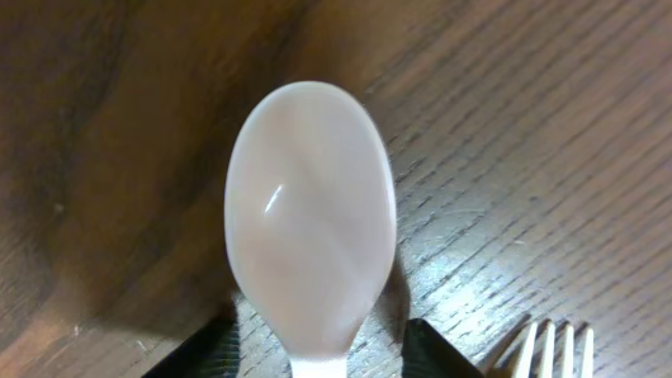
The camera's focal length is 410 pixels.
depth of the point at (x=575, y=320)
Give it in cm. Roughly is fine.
10

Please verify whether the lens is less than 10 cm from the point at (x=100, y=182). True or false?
True.

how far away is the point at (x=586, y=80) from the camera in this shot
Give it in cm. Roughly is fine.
8

